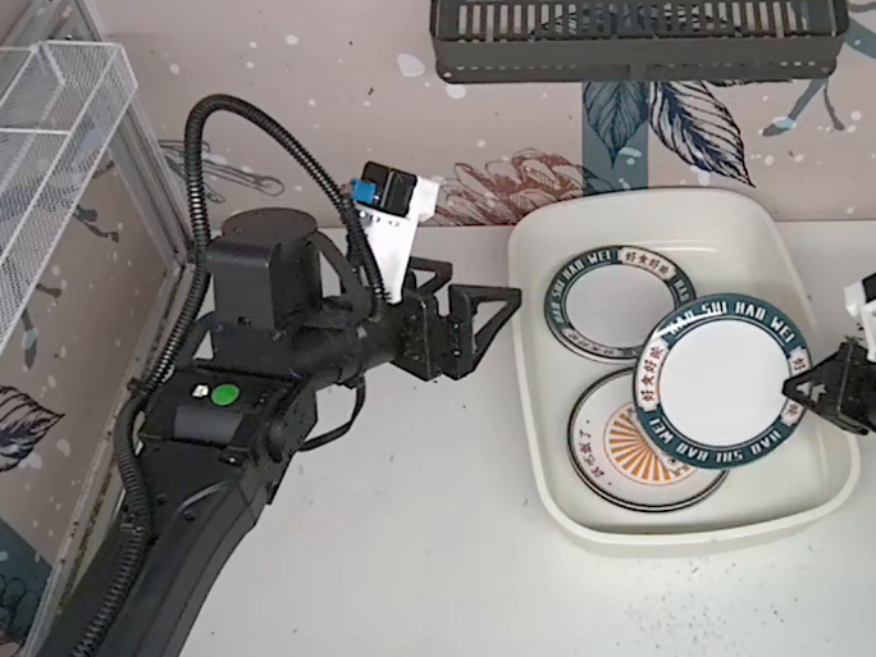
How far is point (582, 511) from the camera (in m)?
0.968
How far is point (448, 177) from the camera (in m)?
1.214
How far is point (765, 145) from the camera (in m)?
1.185
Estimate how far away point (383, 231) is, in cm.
64.7
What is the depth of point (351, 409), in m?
0.672
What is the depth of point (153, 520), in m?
0.483
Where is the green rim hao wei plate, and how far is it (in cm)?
(602, 299), 115.9 cm
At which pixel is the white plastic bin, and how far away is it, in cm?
(661, 336), 95.9 cm
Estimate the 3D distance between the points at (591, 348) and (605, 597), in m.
0.291
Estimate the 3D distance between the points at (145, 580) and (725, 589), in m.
0.603
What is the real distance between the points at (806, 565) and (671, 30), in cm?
60.7
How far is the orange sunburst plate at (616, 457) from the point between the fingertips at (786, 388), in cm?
20.4
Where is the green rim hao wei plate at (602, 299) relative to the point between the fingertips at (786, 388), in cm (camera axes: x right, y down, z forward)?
-17.1, -9.1, 25.8
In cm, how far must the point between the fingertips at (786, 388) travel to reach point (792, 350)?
3.9
